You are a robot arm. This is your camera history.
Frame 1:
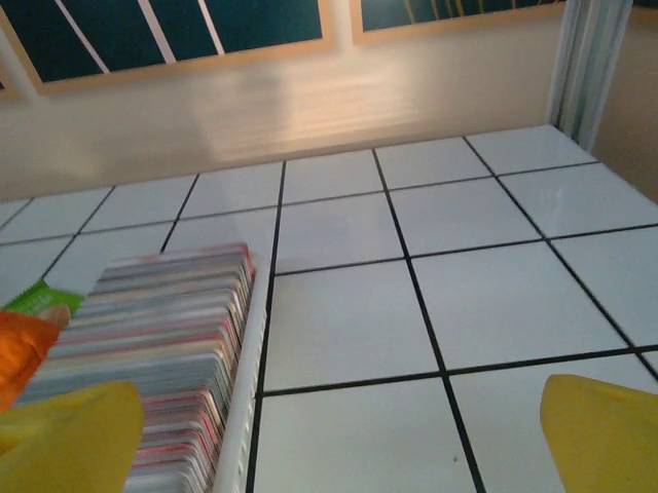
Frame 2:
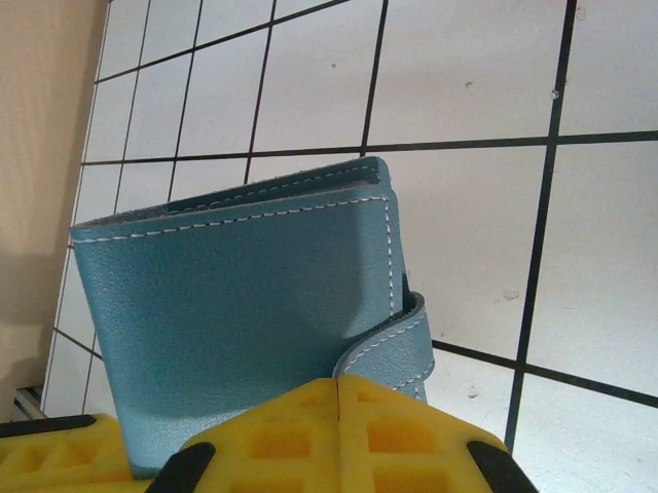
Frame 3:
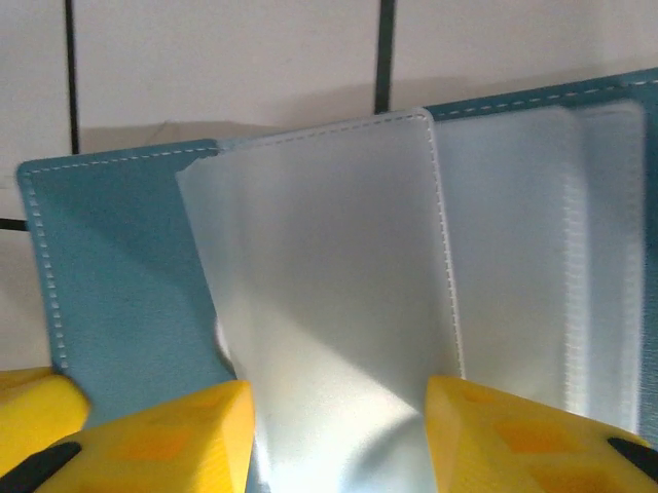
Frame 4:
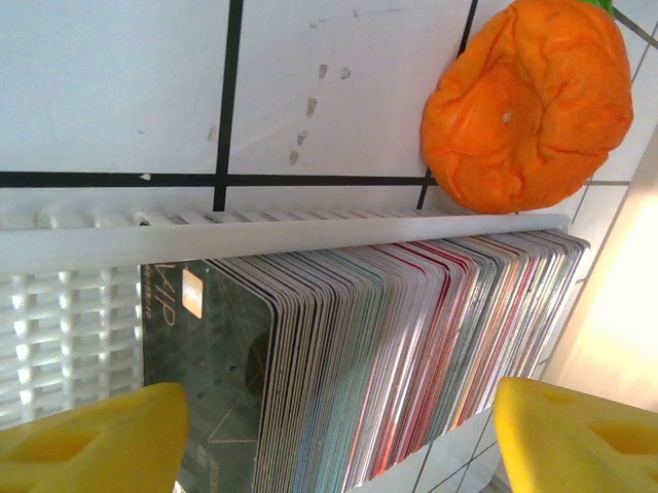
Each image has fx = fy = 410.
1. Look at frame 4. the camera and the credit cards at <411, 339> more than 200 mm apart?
no
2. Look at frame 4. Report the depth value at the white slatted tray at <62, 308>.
about 110 mm
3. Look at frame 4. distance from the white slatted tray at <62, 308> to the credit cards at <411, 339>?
about 99 mm
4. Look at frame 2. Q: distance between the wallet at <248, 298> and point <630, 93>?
about 173 mm
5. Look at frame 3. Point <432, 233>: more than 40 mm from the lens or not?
yes
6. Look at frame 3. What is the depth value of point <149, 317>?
about 112 mm
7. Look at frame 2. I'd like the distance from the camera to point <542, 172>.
about 178 mm
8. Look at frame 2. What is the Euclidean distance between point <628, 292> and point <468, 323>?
about 64 mm
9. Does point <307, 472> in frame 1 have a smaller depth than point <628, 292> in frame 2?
no
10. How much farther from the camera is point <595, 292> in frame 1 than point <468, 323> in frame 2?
54 mm
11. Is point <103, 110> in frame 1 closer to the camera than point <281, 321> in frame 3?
no
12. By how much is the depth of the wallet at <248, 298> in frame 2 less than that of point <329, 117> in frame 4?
53 mm
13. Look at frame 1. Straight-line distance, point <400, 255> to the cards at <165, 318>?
about 170 mm
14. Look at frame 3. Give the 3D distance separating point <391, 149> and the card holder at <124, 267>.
about 78 mm
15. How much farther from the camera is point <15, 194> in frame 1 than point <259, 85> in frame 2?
204 mm
